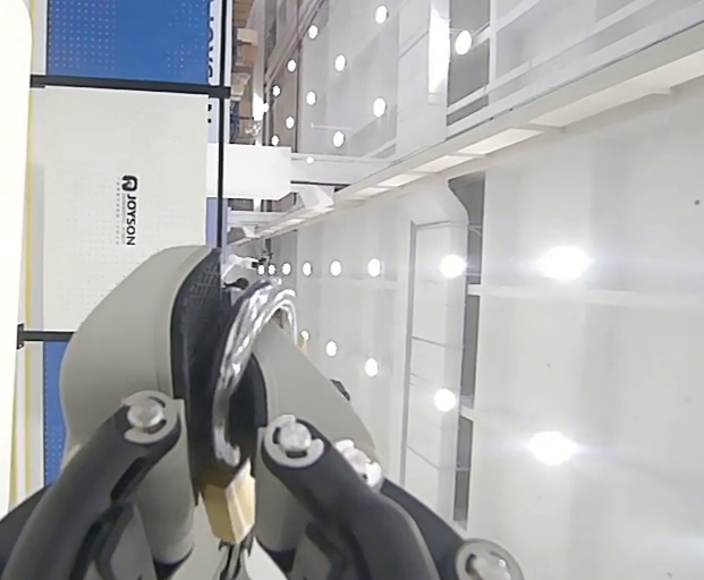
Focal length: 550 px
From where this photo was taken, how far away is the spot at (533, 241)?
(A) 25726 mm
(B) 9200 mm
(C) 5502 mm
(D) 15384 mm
(B)
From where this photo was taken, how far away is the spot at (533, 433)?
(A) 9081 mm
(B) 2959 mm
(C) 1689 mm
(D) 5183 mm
(A)
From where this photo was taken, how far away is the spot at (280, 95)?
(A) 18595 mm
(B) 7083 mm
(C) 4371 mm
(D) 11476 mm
(D)
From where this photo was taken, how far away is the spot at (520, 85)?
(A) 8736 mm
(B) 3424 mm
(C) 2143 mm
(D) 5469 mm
(A)
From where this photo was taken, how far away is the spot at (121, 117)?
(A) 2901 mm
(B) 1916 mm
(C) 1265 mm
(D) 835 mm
(A)
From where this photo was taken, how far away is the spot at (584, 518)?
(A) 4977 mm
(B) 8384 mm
(B)
